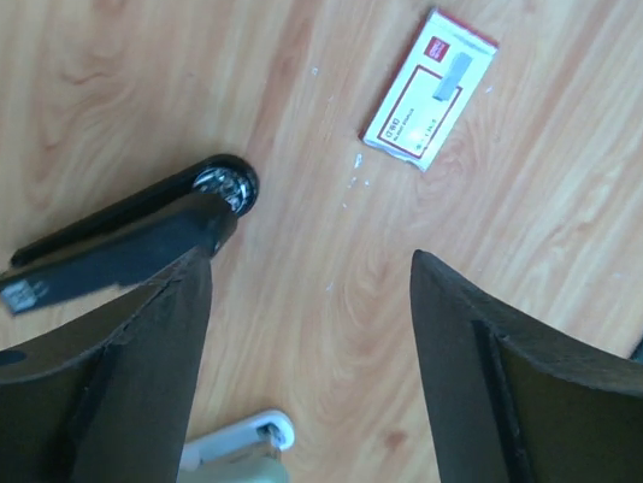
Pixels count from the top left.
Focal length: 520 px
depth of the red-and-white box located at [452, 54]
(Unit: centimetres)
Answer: 26
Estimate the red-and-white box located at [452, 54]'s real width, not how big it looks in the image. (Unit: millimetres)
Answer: 38
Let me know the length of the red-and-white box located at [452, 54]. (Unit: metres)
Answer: 0.07
